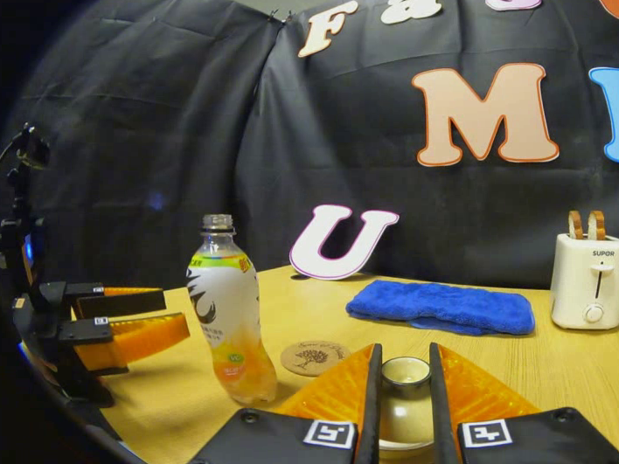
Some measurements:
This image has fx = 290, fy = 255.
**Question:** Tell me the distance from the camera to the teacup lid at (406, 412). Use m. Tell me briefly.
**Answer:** The depth is 0.095m.

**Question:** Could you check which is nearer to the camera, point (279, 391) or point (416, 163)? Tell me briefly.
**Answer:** That's point (279, 391).

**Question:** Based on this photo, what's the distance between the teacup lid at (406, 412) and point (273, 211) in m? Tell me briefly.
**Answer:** ~1.022m

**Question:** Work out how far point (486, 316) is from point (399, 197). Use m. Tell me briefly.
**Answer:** I get 0.484m.

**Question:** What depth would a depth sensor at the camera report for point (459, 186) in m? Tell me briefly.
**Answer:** Somewhere near 0.625m.

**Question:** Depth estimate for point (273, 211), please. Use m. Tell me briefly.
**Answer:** 1.086m or so.

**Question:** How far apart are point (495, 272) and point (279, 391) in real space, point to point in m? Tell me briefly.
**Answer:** I'd say 0.597m.

